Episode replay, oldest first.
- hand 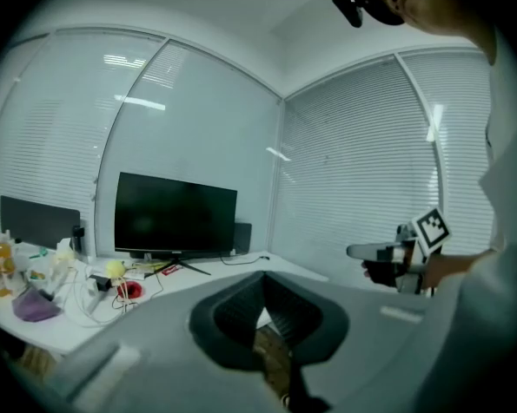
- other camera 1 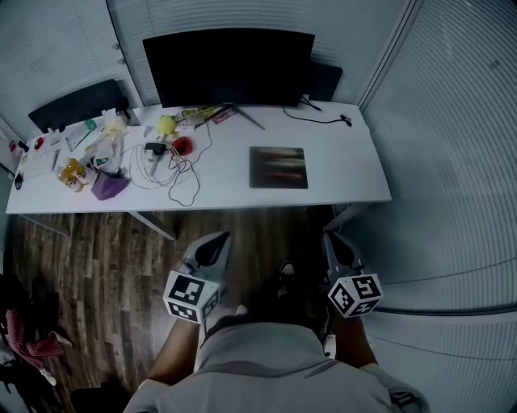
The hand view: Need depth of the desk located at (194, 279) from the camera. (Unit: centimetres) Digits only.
52.2
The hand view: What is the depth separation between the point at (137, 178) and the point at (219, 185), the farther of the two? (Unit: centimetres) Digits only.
40.1
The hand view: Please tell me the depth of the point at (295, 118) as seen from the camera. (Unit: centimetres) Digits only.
103.6
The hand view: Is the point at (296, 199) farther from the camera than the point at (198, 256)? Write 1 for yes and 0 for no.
1
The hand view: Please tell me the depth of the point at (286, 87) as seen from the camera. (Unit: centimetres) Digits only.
108.8
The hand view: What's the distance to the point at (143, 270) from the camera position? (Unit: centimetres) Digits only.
44.8
